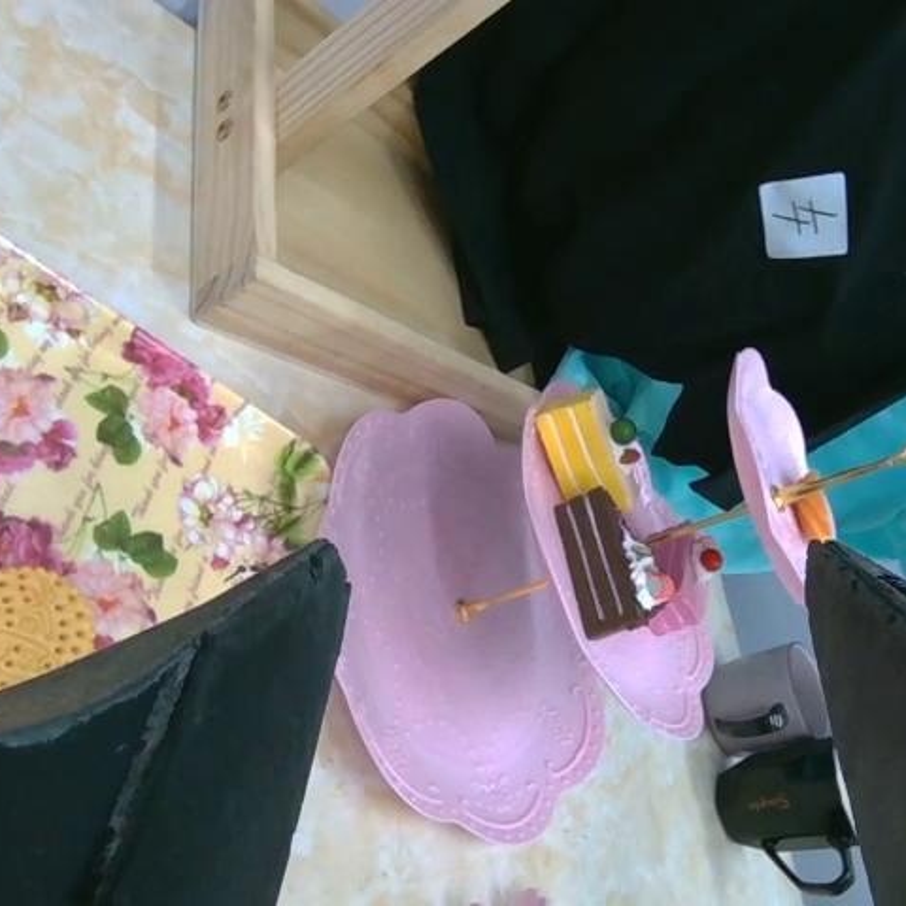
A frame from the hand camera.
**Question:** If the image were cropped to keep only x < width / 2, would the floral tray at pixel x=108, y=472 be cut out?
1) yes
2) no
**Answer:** 2

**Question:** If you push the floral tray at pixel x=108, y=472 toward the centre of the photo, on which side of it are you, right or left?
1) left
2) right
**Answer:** 1

